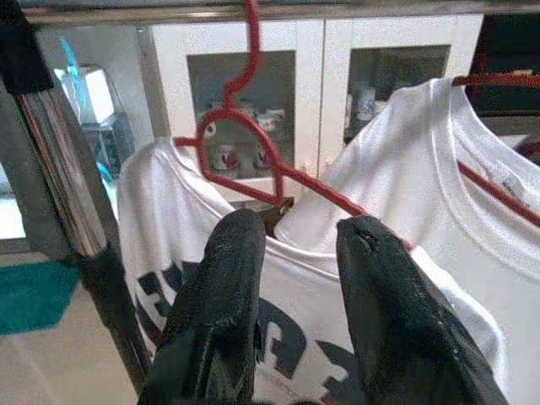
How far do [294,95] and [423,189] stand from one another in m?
0.579

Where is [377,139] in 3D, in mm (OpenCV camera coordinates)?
(101, -61, 330)

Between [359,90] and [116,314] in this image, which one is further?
[359,90]

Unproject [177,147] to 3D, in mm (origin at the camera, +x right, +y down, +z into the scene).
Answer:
(-82, -48, 299)

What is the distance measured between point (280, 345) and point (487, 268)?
0.619 ft

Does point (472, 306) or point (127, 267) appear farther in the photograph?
point (127, 267)

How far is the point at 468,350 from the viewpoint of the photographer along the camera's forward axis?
0.061m

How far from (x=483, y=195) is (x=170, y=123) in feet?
2.261

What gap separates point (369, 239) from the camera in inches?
3.13

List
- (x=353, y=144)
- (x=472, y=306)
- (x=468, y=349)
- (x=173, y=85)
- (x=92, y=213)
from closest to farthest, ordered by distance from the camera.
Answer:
(x=468, y=349), (x=472, y=306), (x=92, y=213), (x=353, y=144), (x=173, y=85)

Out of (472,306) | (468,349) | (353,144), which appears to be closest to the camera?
(468,349)

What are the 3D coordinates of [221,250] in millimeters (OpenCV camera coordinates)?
(-11, 10, 75)

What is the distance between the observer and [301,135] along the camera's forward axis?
0.866 m

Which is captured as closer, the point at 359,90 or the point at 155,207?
the point at 155,207

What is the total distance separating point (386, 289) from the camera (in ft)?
0.220

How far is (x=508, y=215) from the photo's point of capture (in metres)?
0.289

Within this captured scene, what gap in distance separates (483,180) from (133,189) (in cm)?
30.6

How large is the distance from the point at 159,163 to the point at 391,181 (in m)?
0.209

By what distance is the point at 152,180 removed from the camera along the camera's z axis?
30.2 centimetres

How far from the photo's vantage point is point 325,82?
807 mm

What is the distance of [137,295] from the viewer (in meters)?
0.350

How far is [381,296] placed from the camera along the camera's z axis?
6.7 cm

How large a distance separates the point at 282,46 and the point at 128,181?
566 mm
